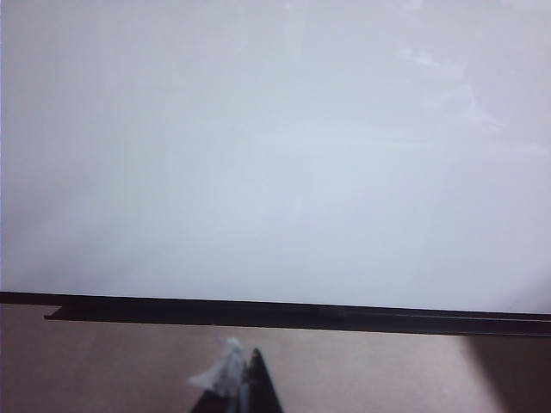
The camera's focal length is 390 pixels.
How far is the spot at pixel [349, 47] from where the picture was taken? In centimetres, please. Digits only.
33.2
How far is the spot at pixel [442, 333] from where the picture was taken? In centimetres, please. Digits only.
46.0
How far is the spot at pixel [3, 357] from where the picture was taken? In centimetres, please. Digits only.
120.1
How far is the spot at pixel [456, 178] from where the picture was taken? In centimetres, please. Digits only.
39.8
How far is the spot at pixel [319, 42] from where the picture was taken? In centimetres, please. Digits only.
33.0
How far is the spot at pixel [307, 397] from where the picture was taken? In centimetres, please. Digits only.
113.5
